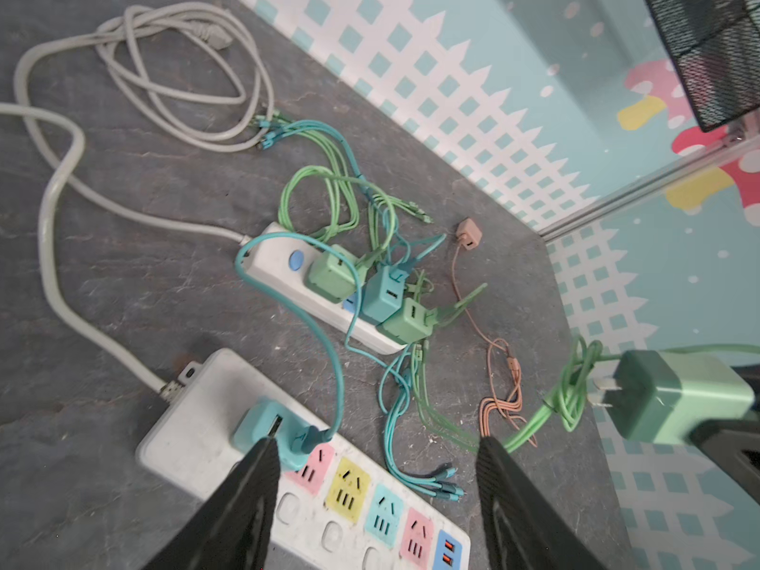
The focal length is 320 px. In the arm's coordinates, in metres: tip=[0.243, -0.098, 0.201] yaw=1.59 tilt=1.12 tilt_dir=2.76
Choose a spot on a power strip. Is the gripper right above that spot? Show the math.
Power strip: at (351, 519)
Spot straight below the gripper: (211, 465)
Offset right in the image ≈ 0.111 m
Offset up in the image ≈ -0.035 m
Image right, in the arm's axes = (cos(yaw), sin(yaw)) = (cos(1.59), sin(1.59)) = (-0.019, 1.000)
Image up, in the arm's axes = (-sin(yaw), cos(yaw)) = (-1.000, -0.019)
Move = offset right × image right + offset up × image up = 0.111 × (-0.019, 1.000) + (-0.035) × (-1.000, -0.019) = (0.033, 0.112) m
New position = tip + move = (0.243, -0.098) + (0.033, 0.112) = (0.276, 0.014) m
Length of the move = √(0.033² + 0.112²) = 0.117 m
Lined up (within 0.02 m)? 0.117 ≥ 0.02, so no
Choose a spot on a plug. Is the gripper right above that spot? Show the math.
Plug: at (671, 390)
Spot straight below the gripper: (211, 465)
Offset right in the image ≈ 0.135 m
Offset up in the image ≈ 0.025 m
Image right, in the arm's axes = (cos(yaw), sin(yaw)) = (cos(1.59), sin(1.59)) = (-0.019, 1.000)
Image up, in the arm's axes = (-sin(yaw), cos(yaw)) = (-1.000, -0.019)
Move = offset right × image right + offset up × image up = 0.135 × (-0.019, 1.000) + 0.025 × (-1.000, -0.019) = (-0.028, 0.135) m
New position = tip + move = (0.243, -0.098) + (-0.028, 0.135) = (0.215, 0.037) m
Length of the move = √((-0.028)² + 0.135²) = 0.138 m
Lined up (within 0.02 m)? 0.138 ≥ 0.02, so no
